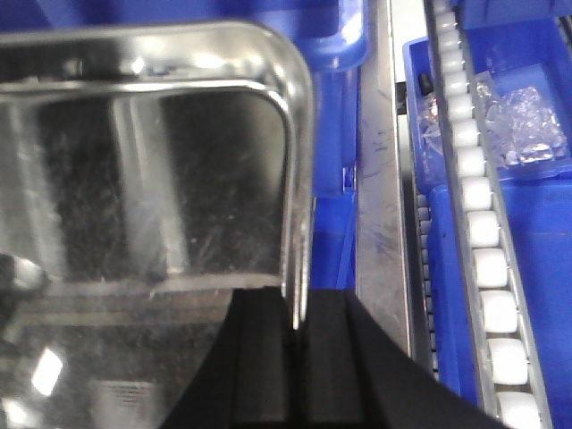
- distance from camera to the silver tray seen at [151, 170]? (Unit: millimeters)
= 211
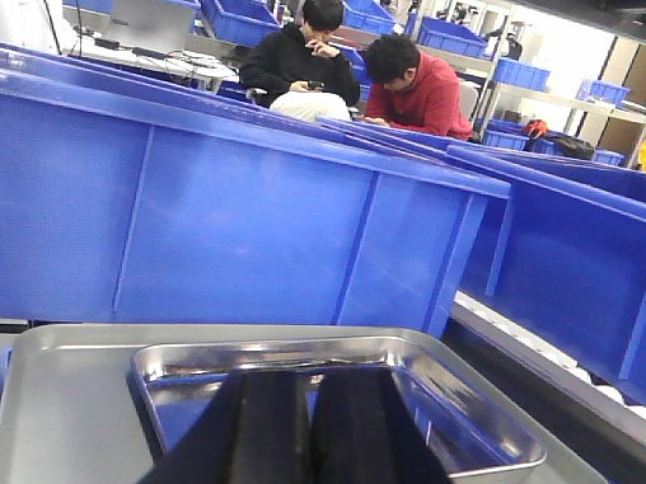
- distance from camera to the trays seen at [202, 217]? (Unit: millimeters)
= 490
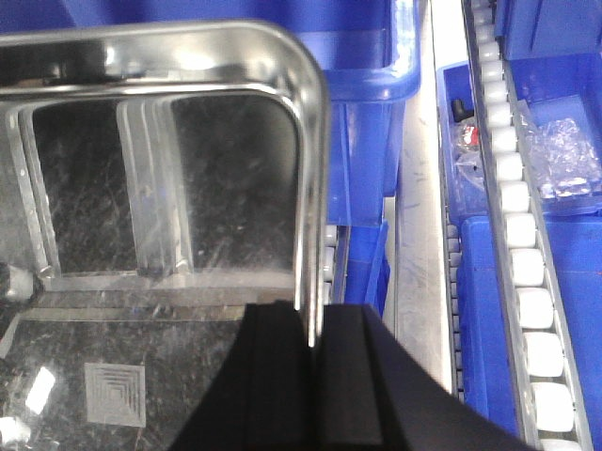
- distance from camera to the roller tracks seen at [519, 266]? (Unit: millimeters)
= 363
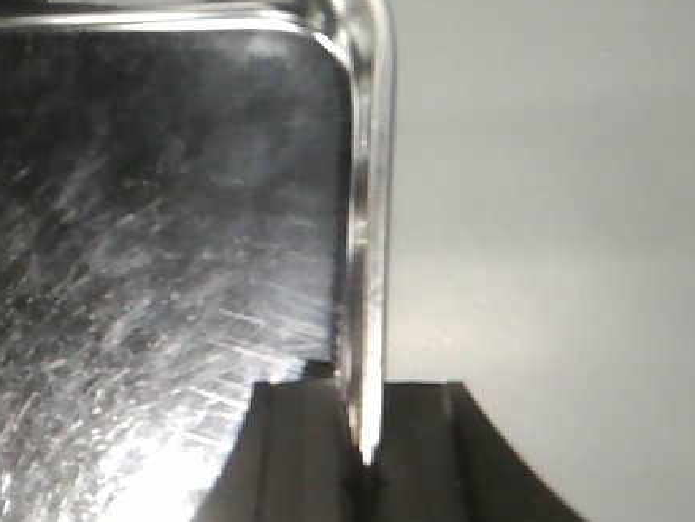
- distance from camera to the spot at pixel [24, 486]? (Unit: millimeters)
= 154
